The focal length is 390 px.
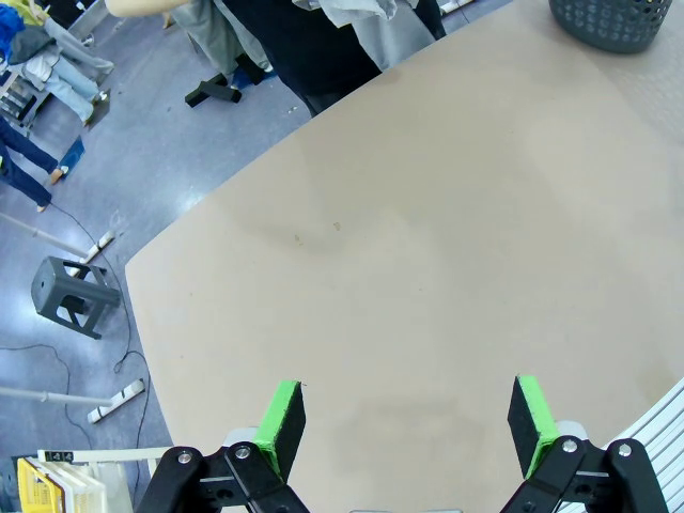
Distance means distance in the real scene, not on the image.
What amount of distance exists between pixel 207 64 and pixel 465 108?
7.124ft

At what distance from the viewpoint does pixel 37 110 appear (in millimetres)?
3135

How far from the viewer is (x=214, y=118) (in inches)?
75.10

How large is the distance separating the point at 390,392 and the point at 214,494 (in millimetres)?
350

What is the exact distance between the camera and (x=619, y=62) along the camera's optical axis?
0.41 meters

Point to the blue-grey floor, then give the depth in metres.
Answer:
[161,160], 1.964 metres

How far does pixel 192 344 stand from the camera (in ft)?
1.73

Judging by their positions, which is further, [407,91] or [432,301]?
[407,91]

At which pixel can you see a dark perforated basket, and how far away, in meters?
(620, 22), 0.361 meters

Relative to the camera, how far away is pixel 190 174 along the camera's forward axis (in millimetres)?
1840

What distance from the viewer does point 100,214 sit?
2055mm

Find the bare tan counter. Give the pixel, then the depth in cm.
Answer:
(406, 245), 45.6 cm

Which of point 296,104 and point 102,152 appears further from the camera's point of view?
point 102,152

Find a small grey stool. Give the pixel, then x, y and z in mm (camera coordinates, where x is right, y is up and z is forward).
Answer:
(73,298), at (-1391, -191, 1666)

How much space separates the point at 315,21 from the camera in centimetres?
51.5

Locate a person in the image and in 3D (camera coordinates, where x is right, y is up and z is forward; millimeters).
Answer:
[289, 39], at (-84, 354, 542)

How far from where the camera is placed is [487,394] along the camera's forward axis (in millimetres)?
375

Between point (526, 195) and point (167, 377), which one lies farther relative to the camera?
point (167, 377)

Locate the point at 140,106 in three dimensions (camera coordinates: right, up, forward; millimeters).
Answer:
(-1370, 1059, 2248)

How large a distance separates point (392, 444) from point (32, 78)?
312.5 centimetres

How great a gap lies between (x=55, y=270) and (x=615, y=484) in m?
2.03

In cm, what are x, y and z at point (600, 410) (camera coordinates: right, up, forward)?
(27.3, -15.7, 32.4)

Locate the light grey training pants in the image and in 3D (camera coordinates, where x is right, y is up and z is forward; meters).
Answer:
(390, 39), at (0.075, 0.341, 0.523)
